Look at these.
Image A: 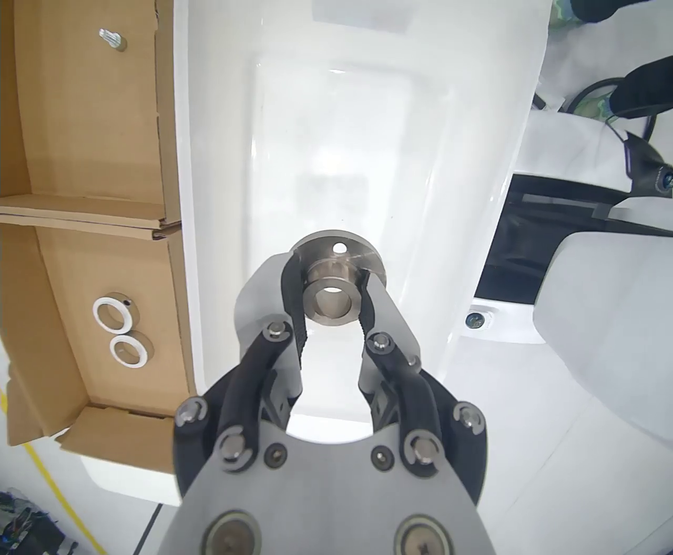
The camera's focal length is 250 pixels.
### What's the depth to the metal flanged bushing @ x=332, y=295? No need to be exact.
13 centimeters.

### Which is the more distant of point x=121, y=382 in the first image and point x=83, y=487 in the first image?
Point x=83, y=487 in the first image.

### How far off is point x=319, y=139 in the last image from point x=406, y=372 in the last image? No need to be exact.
22 centimeters.

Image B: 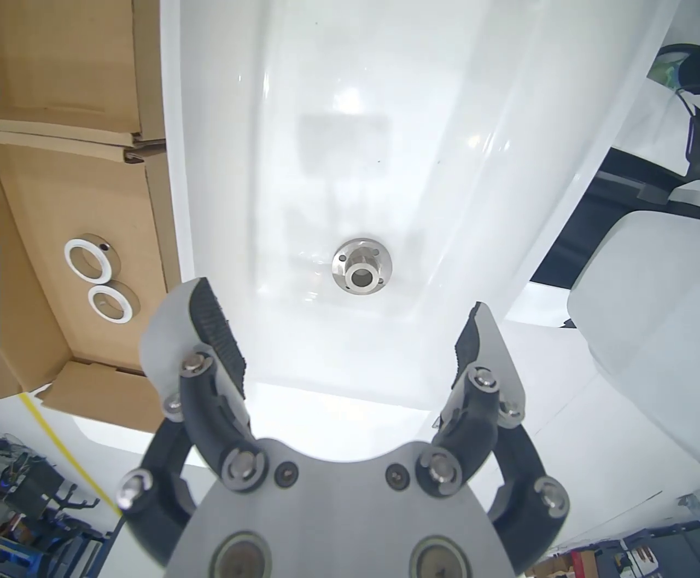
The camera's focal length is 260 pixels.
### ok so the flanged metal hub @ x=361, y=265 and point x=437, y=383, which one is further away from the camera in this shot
Point x=437, y=383.

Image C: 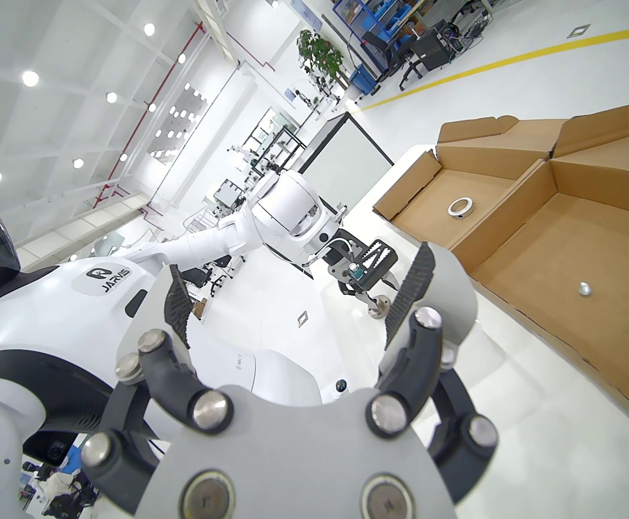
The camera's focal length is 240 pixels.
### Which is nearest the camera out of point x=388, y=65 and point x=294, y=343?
Point x=294, y=343.

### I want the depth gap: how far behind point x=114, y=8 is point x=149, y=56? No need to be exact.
120 centimeters.

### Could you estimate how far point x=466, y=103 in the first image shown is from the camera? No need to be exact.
21 centimeters.

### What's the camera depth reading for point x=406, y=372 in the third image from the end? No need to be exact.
8 centimeters.

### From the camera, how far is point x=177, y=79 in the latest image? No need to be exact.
500 centimeters.

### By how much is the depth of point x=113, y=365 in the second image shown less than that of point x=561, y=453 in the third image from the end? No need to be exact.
98 centimeters.

